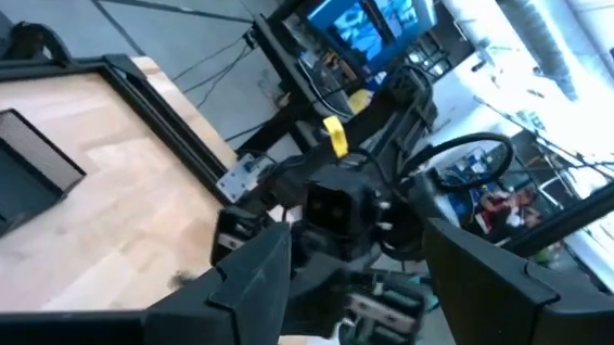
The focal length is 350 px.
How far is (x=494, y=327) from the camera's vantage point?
69 millimetres

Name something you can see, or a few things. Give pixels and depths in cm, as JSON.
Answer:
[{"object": "light wooden table", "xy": [102, 220], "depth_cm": 45.8}]

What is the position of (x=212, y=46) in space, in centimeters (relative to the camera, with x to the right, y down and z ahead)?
(-91.3, -121.9, 341.0)

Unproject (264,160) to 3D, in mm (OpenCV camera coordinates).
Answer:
(-99, -29, 823)

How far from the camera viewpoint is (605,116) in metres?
3.638

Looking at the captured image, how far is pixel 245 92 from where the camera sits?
11.103 ft

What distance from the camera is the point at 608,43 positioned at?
3.322 m

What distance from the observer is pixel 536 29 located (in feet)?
12.084

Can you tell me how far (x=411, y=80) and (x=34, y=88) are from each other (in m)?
0.532

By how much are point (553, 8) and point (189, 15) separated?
12.186 ft

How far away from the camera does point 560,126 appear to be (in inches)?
159.20

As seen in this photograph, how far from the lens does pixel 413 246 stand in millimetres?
309

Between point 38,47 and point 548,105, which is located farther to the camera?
point 548,105

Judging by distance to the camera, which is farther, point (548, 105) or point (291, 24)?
point (548, 105)

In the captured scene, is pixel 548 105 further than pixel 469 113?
No

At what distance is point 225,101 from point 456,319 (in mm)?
2997

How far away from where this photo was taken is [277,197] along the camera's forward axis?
65.8 centimetres

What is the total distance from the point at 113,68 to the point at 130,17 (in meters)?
2.316
